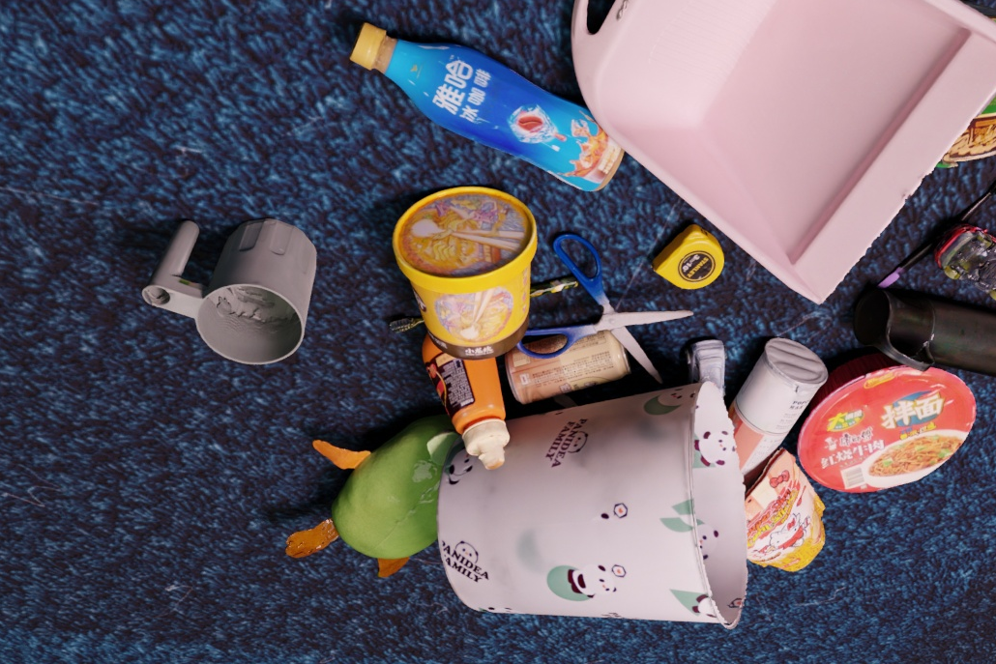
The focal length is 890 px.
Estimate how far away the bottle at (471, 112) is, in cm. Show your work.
Edges: (357, 38), (618, 167)
Real size ≈ 22.8 cm
Apparent size = √((618 − 357)² + (167 − 38)²) = 291 px
Distance = focal length × real size ÷ apparent size = 890 × 22.8 ÷ 291 = 69.7 cm
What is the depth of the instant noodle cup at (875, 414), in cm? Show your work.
Edges: (803, 422), (974, 422)
Real size ≈ 18.8 cm
Apparent size = 974 − 803 = 171 px
Distance = focal length × real size ÷ apparent size = 890 × 18.8 ÷ 171 = 97.8 cm
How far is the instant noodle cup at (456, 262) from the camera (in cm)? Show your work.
Edges: (465, 186), (465, 359)
Real size ≈ 15.0 cm
Apparent size = 359 − 186 = 173 px
Distance = focal length × real size ÷ apparent size = 890 × 15.0 ÷ 173 = 77.2 cm
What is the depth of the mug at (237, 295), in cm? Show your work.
Edges: (142, 289), (312, 288)
Real size ≈ 14.3 cm
Apparent size = √((312 − 142)² + (289 − 288)²) = 170 px
Distance = focal length × real size ÷ apparent size = 890 × 14.3 ÷ 170 = 74.9 cm
